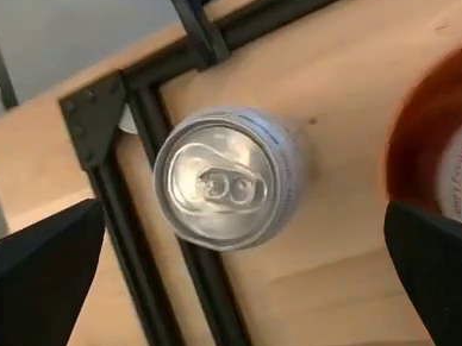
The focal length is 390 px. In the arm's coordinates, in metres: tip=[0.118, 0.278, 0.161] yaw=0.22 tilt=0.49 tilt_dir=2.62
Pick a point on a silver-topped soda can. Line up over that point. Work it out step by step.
Silver-topped soda can: pixel (228, 177)
Spot straight below the gripper: (259, 203)
Gap right in the image ≈ -0.012 m
Gap up in the image ≈ 0.009 m
Image right, in the arm's axes = (cos(yaw), sin(yaw)) = (cos(0.22), sin(0.22)) = (0.976, 0.218)
Image up, in the arm's axes = (-sin(yaw), cos(yaw)) = (-0.218, 0.976)
Move = gap right * image right + gap up * image up = -0.012 * (0.976, 0.218) + 0.009 * (-0.218, 0.976) = (-0.014, 0.006) m
Goal = tip + move = (0.118, 0.278) + (-0.014, 0.006) = (0.104, 0.284) m
Length of the move = sqrt((-0.014)^2 + 0.006^2) = 0.015 m
Lined up already (within 0.02 m)? 0.015 < 0.02, so yes
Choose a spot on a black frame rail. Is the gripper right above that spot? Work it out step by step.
Black frame rail: pixel (158, 290)
Spot straight below the gripper: (259, 203)
Gap right in the image ≈ -0.110 m
Gap up in the image ≈ -0.094 m
Image right, in the arm's axes = (cos(yaw), sin(yaw)) = (cos(0.22), sin(0.22)) = (0.976, 0.218)
Image up, in the arm's axes = (-sin(yaw), cos(yaw)) = (-0.218, 0.976)
Move = gap right * image right + gap up * image up = -0.110 * (0.976, 0.218) + (-0.094) * (-0.218, 0.976) = (-0.087, -0.116) m
Goal = tip + move = (0.118, 0.278) + (-0.087, -0.116) = (0.031, 0.162) m
Length of the move = sqrt((-0.087)^2 + (-0.116)^2) = 0.145 m
Lined up (within 0.02 m)? 0.145 >= 0.02, so no
